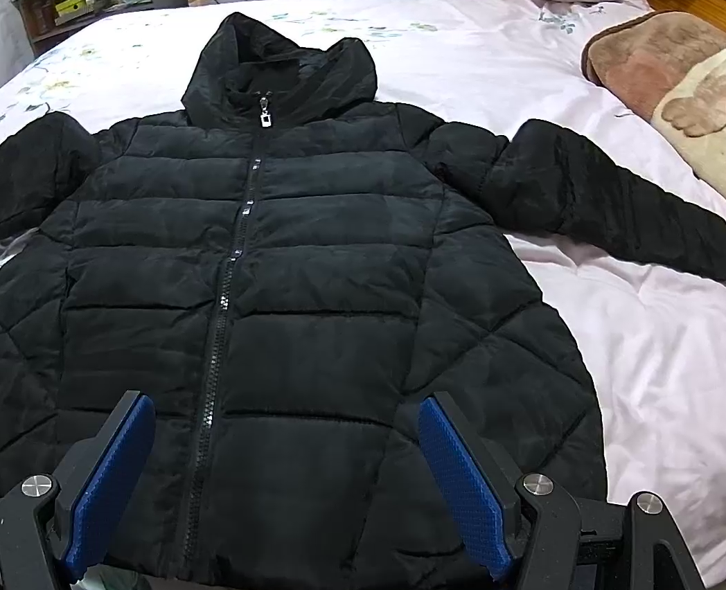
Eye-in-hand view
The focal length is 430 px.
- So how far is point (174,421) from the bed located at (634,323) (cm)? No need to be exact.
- 38 cm
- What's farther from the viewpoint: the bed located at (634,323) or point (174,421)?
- the bed located at (634,323)
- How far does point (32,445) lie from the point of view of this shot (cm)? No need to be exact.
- 20 cm
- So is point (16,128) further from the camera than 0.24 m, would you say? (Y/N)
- Y
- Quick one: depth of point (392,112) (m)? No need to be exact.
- 0.49 m
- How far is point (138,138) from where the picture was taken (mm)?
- 427 mm
